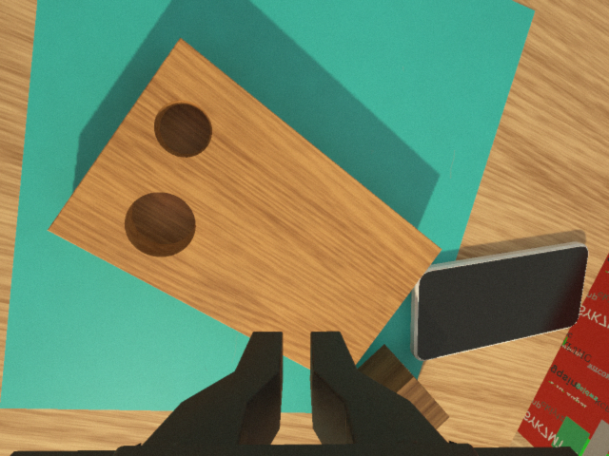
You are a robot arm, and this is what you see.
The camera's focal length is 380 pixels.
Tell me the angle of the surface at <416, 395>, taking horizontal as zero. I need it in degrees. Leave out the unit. 0
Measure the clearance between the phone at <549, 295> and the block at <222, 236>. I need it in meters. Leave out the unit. 0.02
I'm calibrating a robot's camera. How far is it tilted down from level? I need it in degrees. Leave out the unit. 69
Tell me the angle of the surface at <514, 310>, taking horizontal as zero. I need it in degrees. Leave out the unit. 0
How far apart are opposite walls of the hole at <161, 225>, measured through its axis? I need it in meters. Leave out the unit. 0.03
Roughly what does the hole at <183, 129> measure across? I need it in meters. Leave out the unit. 0.03
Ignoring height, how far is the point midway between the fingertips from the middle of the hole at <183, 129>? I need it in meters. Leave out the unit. 0.07
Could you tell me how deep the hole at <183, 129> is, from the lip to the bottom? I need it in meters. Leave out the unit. 0.03
